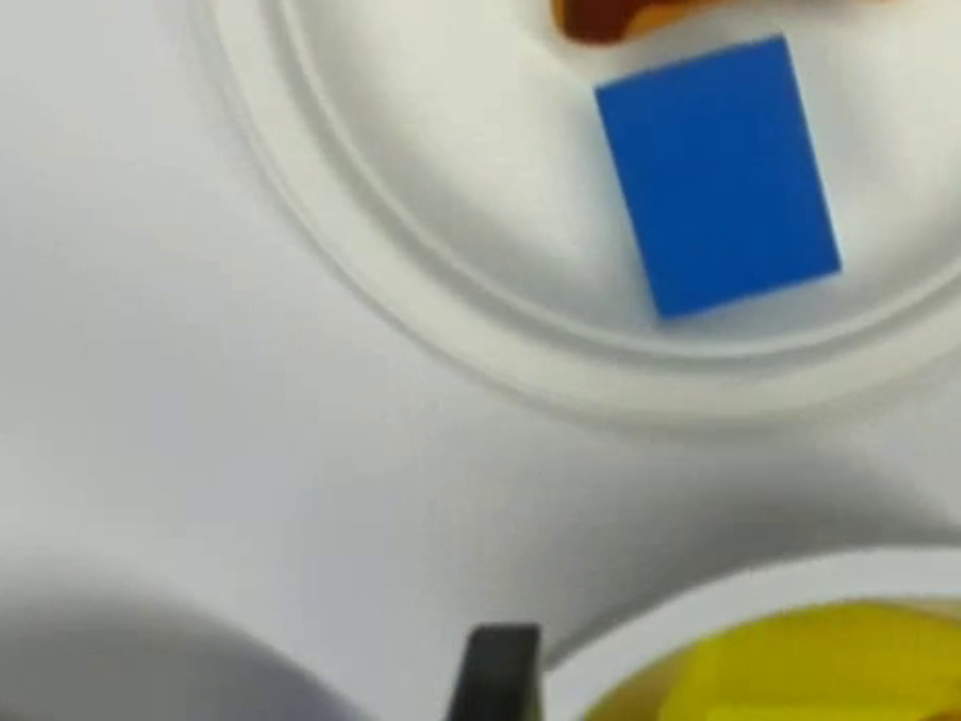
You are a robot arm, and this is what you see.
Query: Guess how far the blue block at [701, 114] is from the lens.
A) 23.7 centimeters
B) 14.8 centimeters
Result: A
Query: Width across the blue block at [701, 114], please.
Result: 3.0 centimeters
